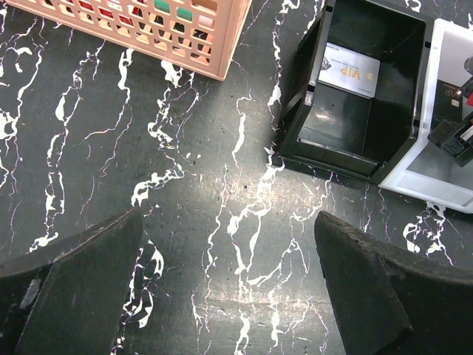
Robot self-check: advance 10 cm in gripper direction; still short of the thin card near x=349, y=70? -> yes
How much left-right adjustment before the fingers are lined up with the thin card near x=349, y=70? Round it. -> right by 15 cm
